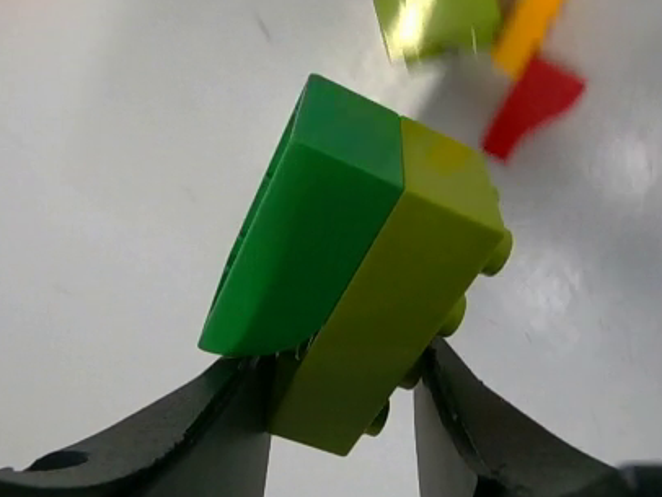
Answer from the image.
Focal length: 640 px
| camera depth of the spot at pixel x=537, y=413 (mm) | 226 |
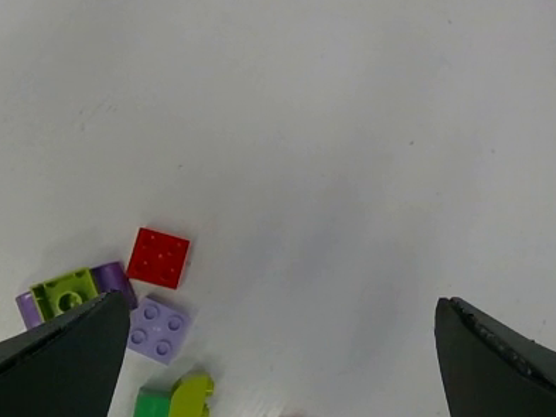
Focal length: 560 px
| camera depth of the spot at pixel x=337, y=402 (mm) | 364 |
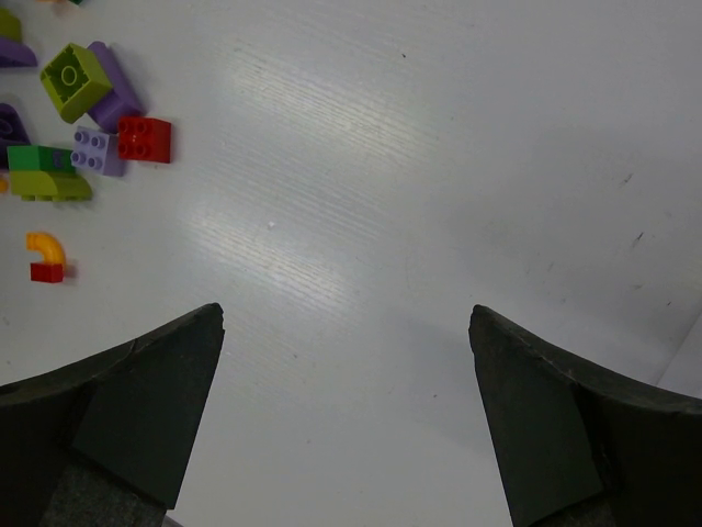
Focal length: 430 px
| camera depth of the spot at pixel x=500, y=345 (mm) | 117 |
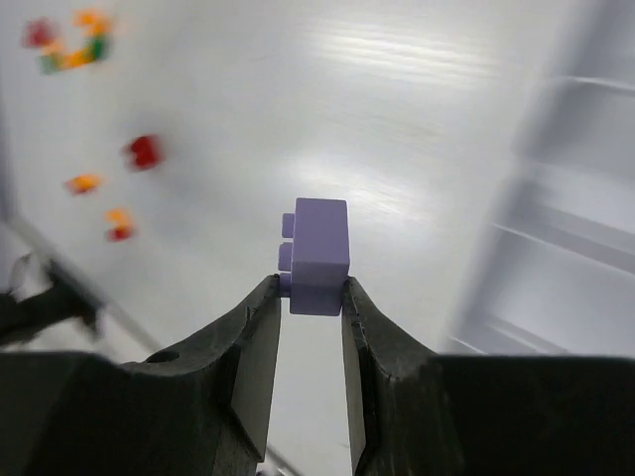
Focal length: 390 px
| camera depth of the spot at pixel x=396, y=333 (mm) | 90 |
